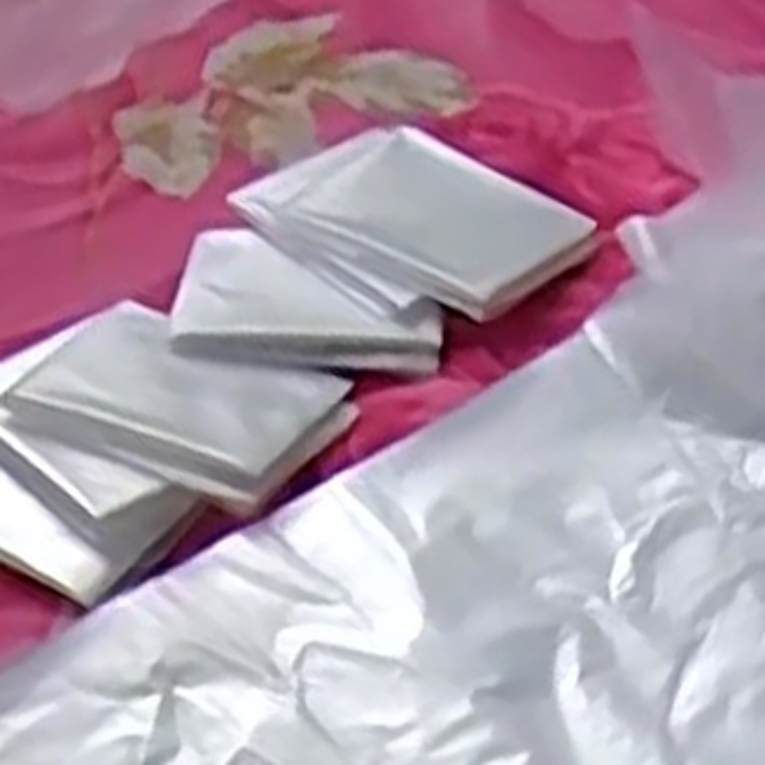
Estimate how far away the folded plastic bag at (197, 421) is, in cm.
52.4
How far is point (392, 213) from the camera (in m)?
0.563
